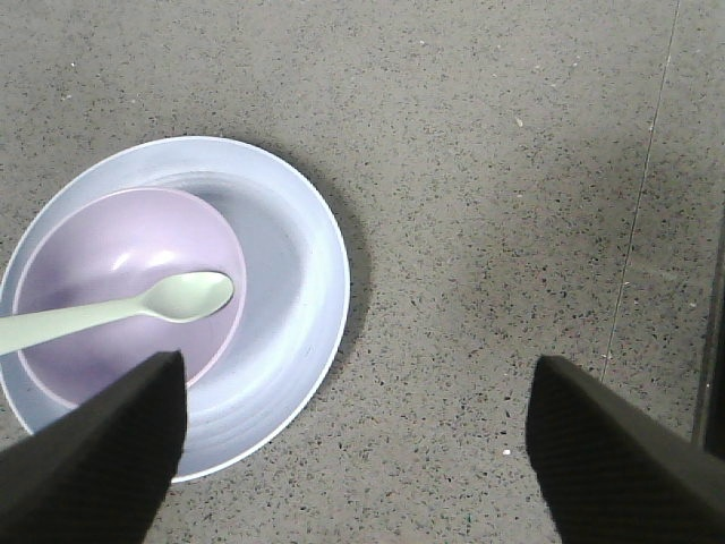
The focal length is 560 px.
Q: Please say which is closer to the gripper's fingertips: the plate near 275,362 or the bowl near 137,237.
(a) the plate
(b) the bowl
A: a
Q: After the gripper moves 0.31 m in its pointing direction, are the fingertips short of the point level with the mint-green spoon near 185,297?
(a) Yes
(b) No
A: b
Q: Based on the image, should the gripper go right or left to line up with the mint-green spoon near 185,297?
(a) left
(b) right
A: a
